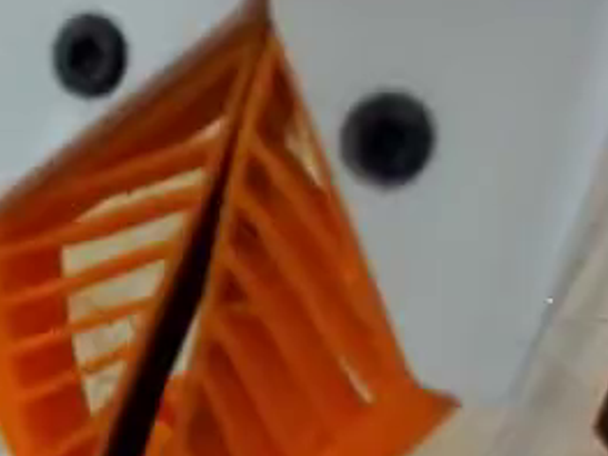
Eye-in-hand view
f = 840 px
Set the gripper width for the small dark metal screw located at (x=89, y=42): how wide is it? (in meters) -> 0.011
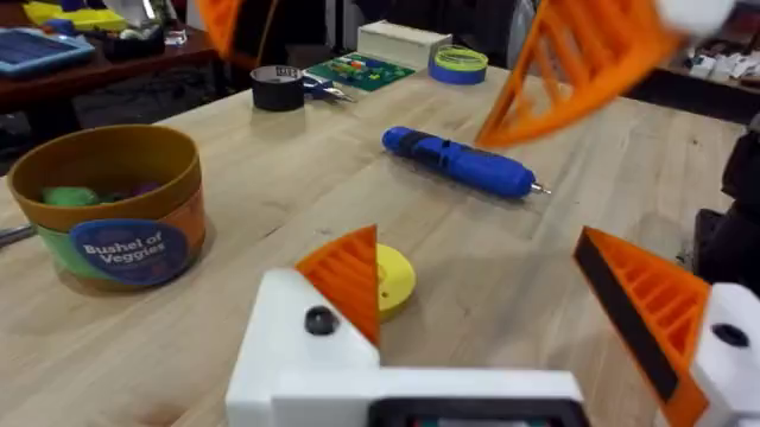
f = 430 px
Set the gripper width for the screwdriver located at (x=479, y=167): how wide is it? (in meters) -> 0.042
